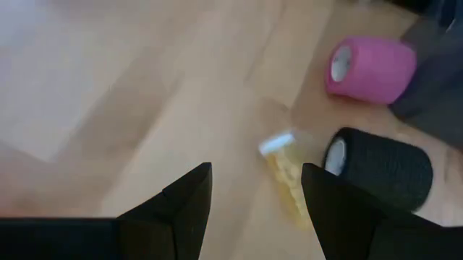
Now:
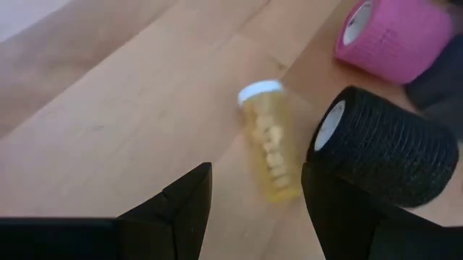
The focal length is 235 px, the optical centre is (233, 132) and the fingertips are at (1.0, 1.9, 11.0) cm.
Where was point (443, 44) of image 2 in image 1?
[413, 72]
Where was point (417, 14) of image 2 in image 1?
[388, 53]
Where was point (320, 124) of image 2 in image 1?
[326, 154]
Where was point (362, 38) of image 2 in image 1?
[348, 78]
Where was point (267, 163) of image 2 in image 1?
[291, 197]
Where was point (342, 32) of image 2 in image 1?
[329, 68]
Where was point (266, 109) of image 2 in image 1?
[282, 154]
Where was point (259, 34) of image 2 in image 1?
[261, 82]
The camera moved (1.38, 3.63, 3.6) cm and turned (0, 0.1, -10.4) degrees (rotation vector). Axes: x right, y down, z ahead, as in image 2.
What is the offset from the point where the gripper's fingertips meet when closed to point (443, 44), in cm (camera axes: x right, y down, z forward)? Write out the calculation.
Same point in image 1: (413, 72)
Lens distortion: small
With the camera's turn undone = (413, 72) rotated by (0, -0.1, 10.4) degrees = (420, 105)
Disparity in y = 105 - 44 = 61 px
Pixels from centre = 105 - 132 = -27 px
Depth = (focal length · move down - pixels from centre · move ahead) / disparity = (235 · 3.63 - (-27) · 3.6) / 61 = (853.05 - (-97.2)) / 61 = 950.25 / 61 = 15.6 cm
Right of the camera ≈ 14.1 cm
Down from the camera ≈ -6.0 cm
From the fingertips = (right, down, depth) - fingertips = (14.1, -6.0, 15.6) - (1.0, 1.9, 11.0) = (13.1, -7.9, 4.6) cm
Would closing now pinch that exact spot? no
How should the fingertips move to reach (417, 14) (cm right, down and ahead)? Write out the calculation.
Same point in image 1: (388, 53)
Lens distortion: small
With the camera's turn undone = (388, 53) rotated by (0, -0.1, 10.4) degrees = (399, 82)
Disparity in y = 82 - 14 = 68 px
Pixels from centre = 82 - 132 = -50 px
Depth = (focal length · move down - pixels from centre · move ahead) / disparity = (235 · 3.63 - (-50) · 3.6) / 68 = (853.05 - (-180)) / 68 = 1033.05 / 68 = 15.2 cm
Right of the camera ≈ 12.1 cm
Down from the camera ≈ -7.8 cm
From the fingertips = (right, down, depth) - fingertips = (12.1, -7.8, 15.2) - (1.0, 1.9, 11.0) = (11.1, -9.7, 4.2) cm
Would closing now pinch that exact spot? no
